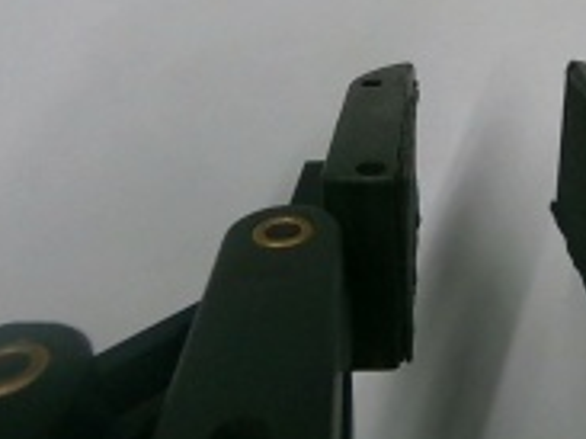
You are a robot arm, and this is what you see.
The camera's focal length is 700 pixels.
Along the camera's viewing axis, the spot at (x=219, y=8) is 0.146 m out.
In camera coordinates, the spot at (x=14, y=222) has a depth of 0.132 m.
The spot at (x=14, y=222) and the spot at (x=472, y=289) sit about 0.079 m from each other.
The camera sees the spot at (x=472, y=289) at a depth of 0.119 m.
Looking at the spot at (x=283, y=91) and the spot at (x=78, y=350), what sits nearer the lens is the spot at (x=78, y=350).
In this image, the depth of the spot at (x=59, y=152) is roughly 0.136 m.
